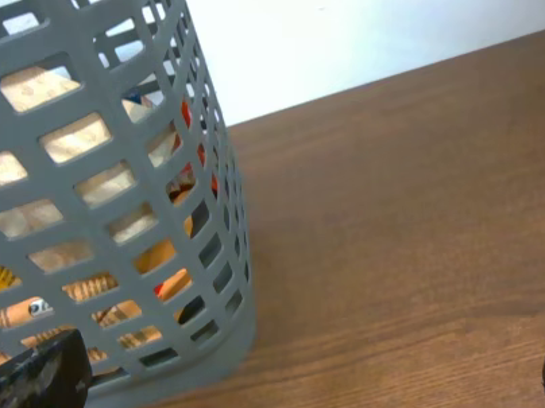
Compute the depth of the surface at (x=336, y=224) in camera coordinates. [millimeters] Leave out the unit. 379
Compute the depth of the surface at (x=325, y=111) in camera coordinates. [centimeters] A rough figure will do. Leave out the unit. 57
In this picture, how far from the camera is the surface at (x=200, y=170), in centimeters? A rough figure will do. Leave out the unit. 24
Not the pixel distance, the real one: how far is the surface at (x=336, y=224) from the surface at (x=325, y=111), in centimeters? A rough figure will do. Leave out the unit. 23
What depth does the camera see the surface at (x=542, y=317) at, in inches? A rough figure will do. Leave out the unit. 10
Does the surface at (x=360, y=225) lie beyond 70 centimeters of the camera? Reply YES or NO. NO
